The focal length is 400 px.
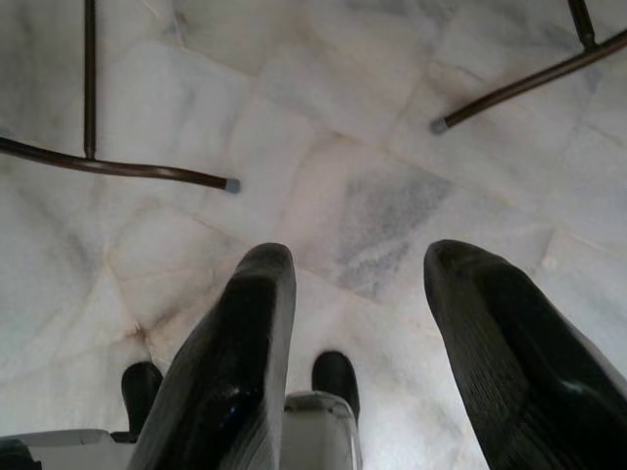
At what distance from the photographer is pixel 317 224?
0.702 meters

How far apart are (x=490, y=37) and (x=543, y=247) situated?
16.62 inches

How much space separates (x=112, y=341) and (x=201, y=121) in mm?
437

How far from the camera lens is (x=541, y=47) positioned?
758 mm

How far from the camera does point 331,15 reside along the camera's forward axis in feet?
2.744

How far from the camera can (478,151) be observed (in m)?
0.705

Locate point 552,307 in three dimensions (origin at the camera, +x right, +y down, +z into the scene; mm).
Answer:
(43, 14, 72)

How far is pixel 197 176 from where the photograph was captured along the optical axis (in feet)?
2.202

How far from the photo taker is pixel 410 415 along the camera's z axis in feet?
2.048

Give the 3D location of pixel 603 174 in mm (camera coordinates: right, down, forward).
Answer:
(495, -99, 679)

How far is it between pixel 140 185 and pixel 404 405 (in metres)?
0.609

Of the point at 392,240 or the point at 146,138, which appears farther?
the point at 146,138

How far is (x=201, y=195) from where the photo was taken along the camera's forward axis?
737 millimetres

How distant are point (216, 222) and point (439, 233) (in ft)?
1.294

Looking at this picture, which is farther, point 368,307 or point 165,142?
point 165,142

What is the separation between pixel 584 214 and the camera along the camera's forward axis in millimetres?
667

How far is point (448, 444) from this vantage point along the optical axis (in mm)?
612

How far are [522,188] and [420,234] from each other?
0.194 meters

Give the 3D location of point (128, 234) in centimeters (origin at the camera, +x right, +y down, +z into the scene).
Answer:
(-34.3, 0.3, 73.4)

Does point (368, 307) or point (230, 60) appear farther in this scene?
point (230, 60)

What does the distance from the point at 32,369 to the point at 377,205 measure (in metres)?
0.672
